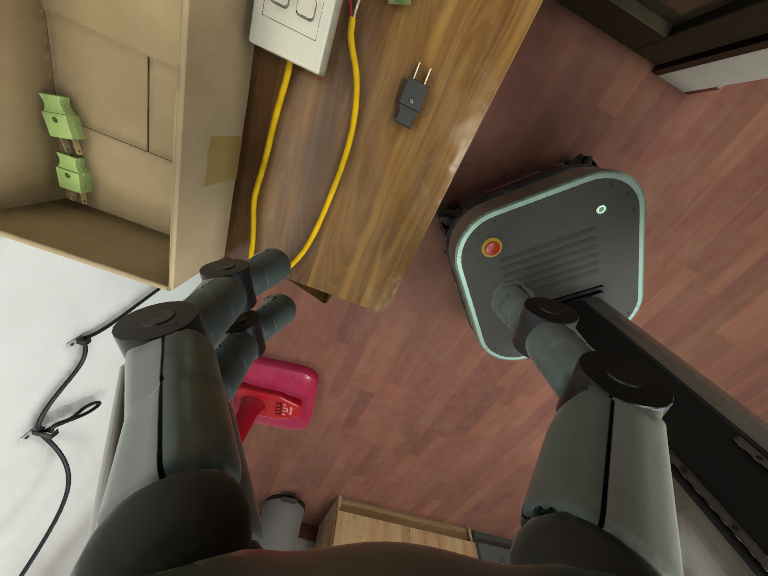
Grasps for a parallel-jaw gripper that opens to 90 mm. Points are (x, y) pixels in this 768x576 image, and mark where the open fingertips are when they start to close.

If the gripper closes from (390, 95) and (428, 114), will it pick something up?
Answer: Yes

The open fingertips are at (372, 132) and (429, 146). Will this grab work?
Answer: No

